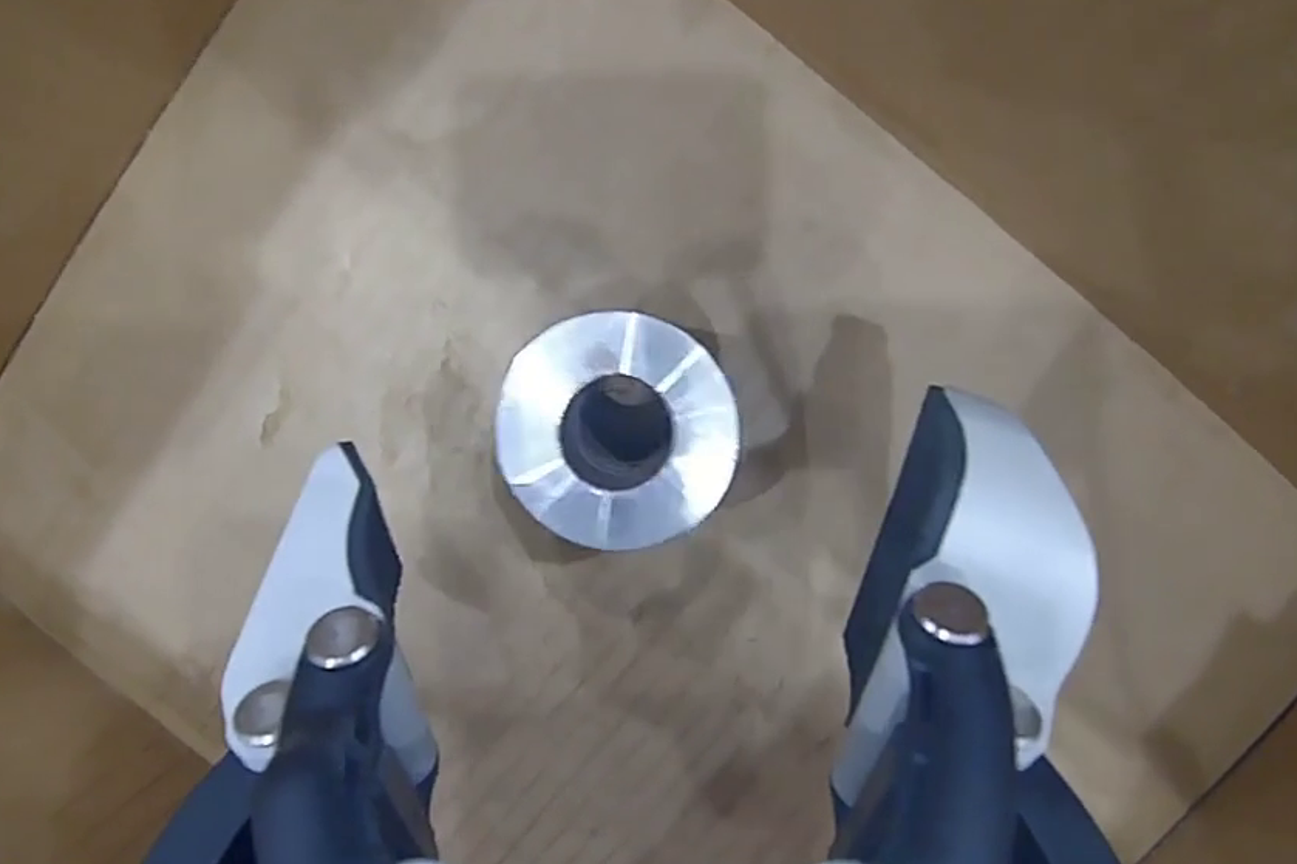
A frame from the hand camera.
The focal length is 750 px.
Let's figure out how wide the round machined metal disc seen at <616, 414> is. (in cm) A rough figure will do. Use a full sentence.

To fit around the round machined metal disc seen at <616, 414>, the fingers should spread 4 cm.

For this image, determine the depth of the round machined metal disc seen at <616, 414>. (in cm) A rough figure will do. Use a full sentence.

Relative to the camera, the round machined metal disc seen at <616, 414> sits at a depth of 12 cm.

